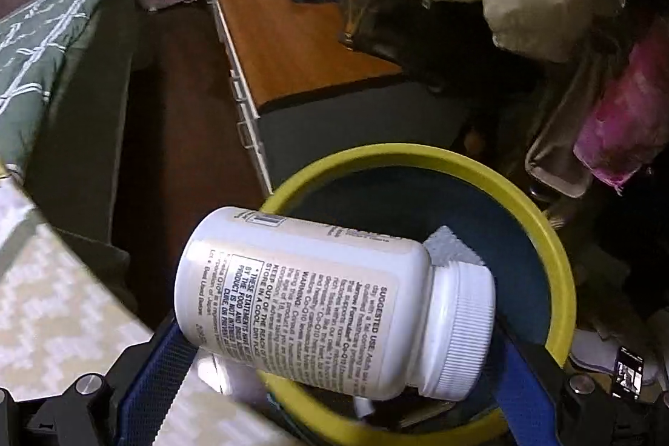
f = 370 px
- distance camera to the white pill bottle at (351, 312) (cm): 8.4
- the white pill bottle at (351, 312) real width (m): 0.042
